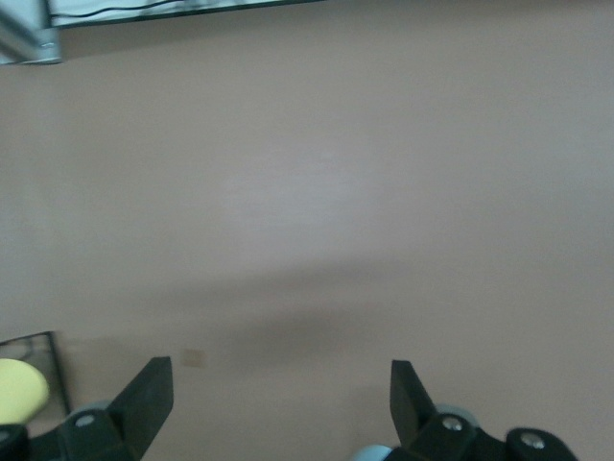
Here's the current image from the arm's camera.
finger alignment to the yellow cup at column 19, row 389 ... Left by 33 cm / down by 16 cm
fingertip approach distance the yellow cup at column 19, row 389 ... 26 cm
